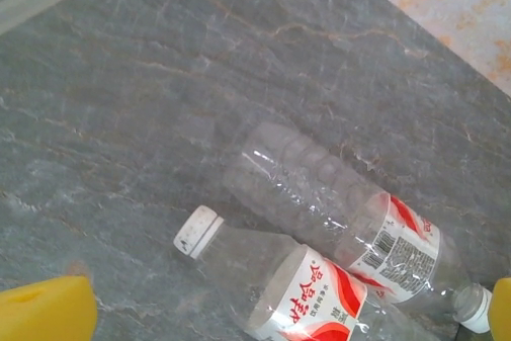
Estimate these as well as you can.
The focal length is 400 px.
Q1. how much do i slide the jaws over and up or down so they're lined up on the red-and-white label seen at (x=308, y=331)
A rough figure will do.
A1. Adjust 0 in right and 5 in down.

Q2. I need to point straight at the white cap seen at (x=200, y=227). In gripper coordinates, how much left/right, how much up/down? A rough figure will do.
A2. It's 2 in left and 3 in down in the gripper's frame.

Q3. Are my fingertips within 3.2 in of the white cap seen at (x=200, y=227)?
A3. no

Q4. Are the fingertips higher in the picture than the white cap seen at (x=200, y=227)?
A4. No.

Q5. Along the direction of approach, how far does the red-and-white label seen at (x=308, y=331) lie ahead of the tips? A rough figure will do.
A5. Around 4 in forward.

